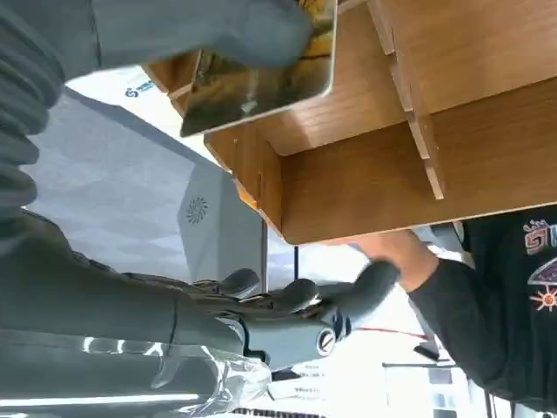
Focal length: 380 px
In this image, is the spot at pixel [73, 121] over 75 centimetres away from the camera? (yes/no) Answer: Yes
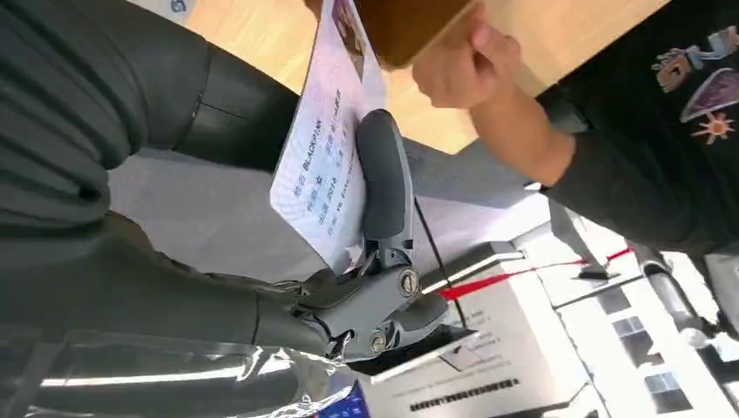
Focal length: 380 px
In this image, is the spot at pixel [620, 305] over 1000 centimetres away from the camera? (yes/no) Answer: No
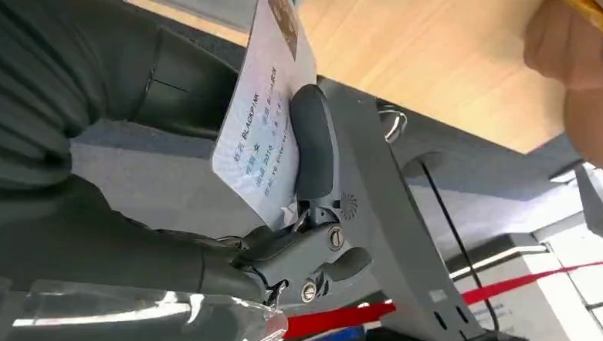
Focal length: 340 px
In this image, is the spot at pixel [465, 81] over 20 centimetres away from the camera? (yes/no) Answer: Yes
